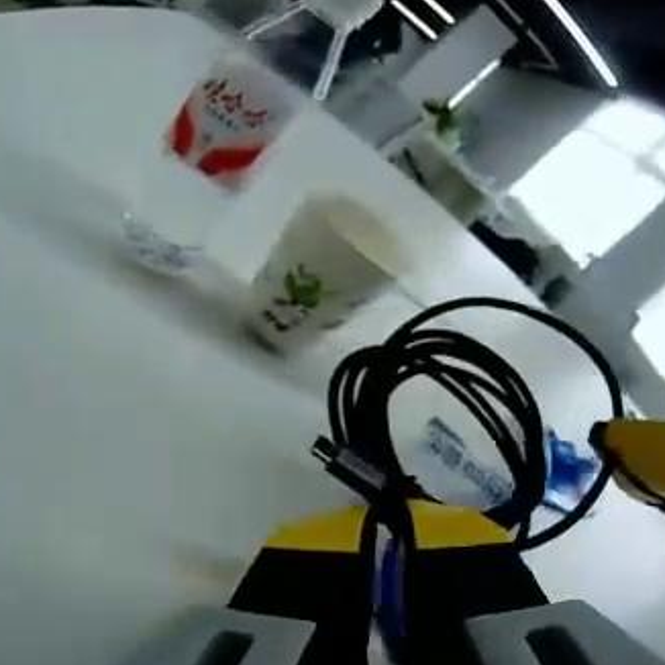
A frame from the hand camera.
<question>If a sheet were pulled sideways across the picture so it covered the paper cup at (335, 258) before the long white strip at (574, 33), which side would it come from, right or left?</question>
<answer>Left.</answer>
<question>Of the two ends of the x-interval covering the paper cup at (335, 258) and the long white strip at (574, 33), which, left or right, is set by the paper cup at (335, 258)?</question>
<answer>Left.</answer>
<question>If this image loads line by line from the top down, which of the paper cup at (335, 258) or the long white strip at (574, 33) appears on screen first?</question>
<answer>The long white strip.</answer>
<question>With two side-by-side cameras at this spot, which would have the smaller pixel offset between views: the long white strip at (574, 33) or the paper cup at (335, 258)?</question>
<answer>The long white strip.</answer>
<question>If the gripper ignored the item closer to the image's top edge, which of the long white strip at (574, 33) or the paper cup at (335, 258) would it pick?</question>
<answer>The paper cup.</answer>
